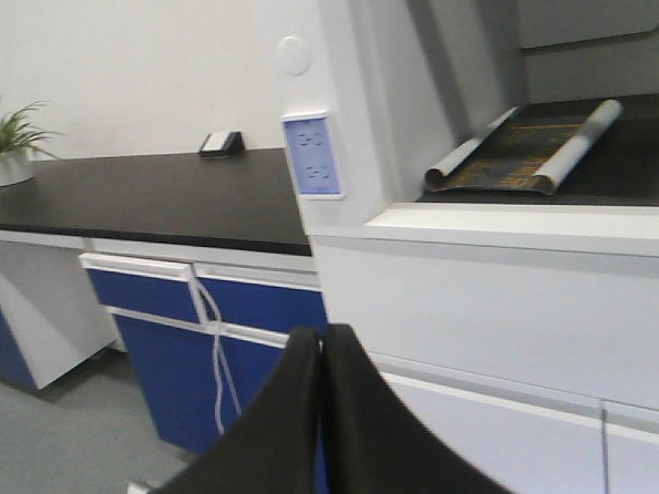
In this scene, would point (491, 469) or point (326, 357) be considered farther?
point (491, 469)

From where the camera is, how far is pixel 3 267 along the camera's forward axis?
5.911 ft

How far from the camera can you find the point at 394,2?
721 millimetres

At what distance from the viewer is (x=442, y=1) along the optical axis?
0.864 meters

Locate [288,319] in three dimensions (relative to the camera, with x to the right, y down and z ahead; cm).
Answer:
(-7.9, 14.1, 105.3)

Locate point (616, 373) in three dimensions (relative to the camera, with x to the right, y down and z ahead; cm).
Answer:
(32.1, 14.2, 62.3)

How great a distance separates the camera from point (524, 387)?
69.5cm

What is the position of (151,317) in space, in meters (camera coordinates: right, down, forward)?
(-0.431, 0.171, 1.319)

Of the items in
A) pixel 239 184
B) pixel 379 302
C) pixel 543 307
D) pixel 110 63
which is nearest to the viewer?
pixel 543 307

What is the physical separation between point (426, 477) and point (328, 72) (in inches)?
24.21

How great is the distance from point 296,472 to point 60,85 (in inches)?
89.29

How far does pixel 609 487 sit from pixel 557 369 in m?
0.172

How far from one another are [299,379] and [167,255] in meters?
1.106

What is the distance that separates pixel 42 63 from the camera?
1.991m

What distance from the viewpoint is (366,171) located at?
68.4cm

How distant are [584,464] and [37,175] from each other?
1964mm

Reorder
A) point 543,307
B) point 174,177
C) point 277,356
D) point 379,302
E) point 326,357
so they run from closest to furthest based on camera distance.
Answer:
point 326,357, point 543,307, point 379,302, point 277,356, point 174,177

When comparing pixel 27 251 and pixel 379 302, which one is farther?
pixel 27 251

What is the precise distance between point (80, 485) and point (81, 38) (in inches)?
55.64

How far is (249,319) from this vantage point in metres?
1.119

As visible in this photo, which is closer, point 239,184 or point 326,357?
point 326,357

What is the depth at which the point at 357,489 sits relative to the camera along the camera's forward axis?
0.063 metres

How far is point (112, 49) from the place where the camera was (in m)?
1.772
